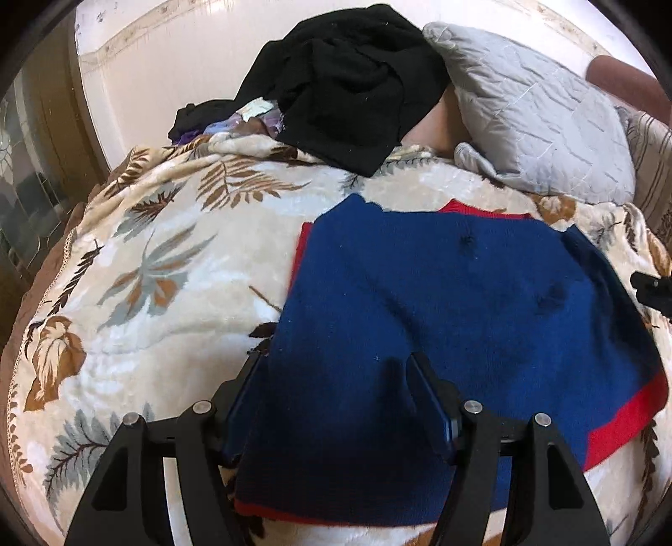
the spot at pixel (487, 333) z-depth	13.8cm
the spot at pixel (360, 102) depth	32.9cm
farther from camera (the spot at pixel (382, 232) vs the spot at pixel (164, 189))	the spot at pixel (164, 189)
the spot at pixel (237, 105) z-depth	50.6cm
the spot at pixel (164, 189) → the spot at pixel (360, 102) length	35.6cm
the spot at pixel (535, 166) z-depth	26.7cm
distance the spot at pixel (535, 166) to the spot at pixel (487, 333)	32.5cm
